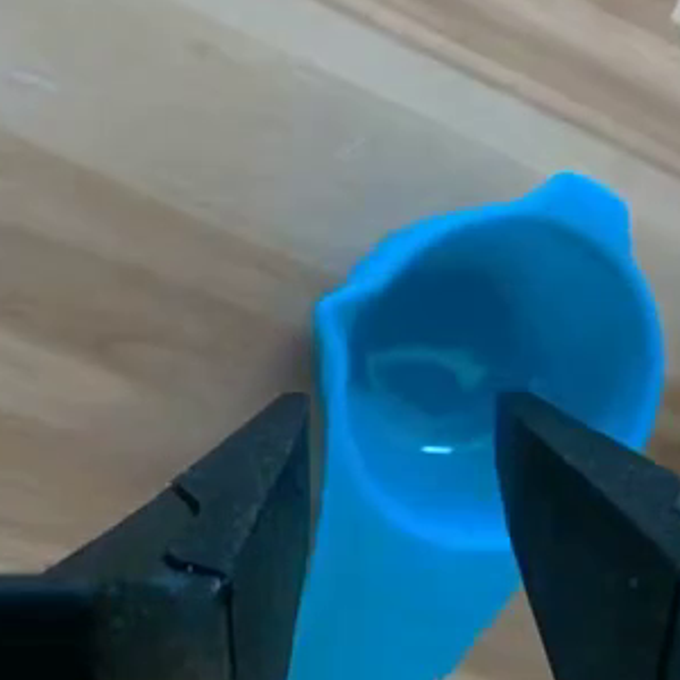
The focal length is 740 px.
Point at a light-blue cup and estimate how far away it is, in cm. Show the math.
Position in the image: (493, 304)
Opposite edges: (466, 648), (499, 205)
Span in the image = sqrt((499 - 466)**2 + (648 - 205)**2) = 444 px
Physical span ~ 8.8 cm
Depth = focal length * physical span / span in the image = 740 * 8.8 / 444 = 14.7 cm
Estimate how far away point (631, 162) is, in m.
0.172
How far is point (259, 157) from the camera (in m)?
0.153
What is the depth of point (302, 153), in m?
0.155
